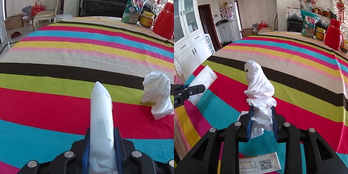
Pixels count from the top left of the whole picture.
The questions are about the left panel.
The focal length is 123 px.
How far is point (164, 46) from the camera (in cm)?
47.7
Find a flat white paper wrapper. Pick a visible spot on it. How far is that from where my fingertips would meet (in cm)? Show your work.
Where the fingertips would meet: at (102, 133), depth: about 13.1 cm
Flat white paper wrapper: at (101, 125), depth: about 10.9 cm
Ahead = object depth - fingertip depth = 10.9 - 13.1 = -2.2 cm
Right of the fingertips: about -0.1 cm
Down from the fingertips: about -1.3 cm
Straight-line distance = sqrt(ahead^2 + right^2 + down^2) = sqrt((-2.2)^2 + (-0.1)^2 + (-1.3)^2) = 2.6 cm
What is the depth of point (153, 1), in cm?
177.3
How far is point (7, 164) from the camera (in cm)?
10.9
